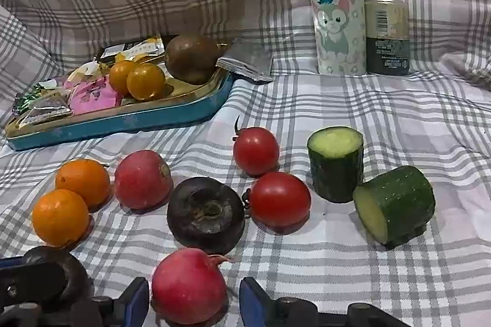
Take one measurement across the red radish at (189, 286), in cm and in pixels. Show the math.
True span ≈ 3.4 cm
Opposite edges: (189, 248), (189, 324)
Span in the image = 324 - 248 = 76 px
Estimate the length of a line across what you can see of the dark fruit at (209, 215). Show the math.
True span ≈ 4.6 cm
Opposite edges: (168, 202), (243, 227)
Span in the image = sqrt((243 - 168)^2 + (227 - 202)^2) = 79 px
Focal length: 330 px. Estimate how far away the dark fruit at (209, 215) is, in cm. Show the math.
Distance from the camera = focal length * true span / span in the image = 330 * 4.6 / 79 = 19.2 cm
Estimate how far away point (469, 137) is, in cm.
21.2
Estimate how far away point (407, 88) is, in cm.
29.2
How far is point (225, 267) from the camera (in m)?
0.187
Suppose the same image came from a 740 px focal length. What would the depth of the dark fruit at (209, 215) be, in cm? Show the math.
Distance from the camera = focal length * true span / span in the image = 740 * 4.6 / 79 = 43.1 cm
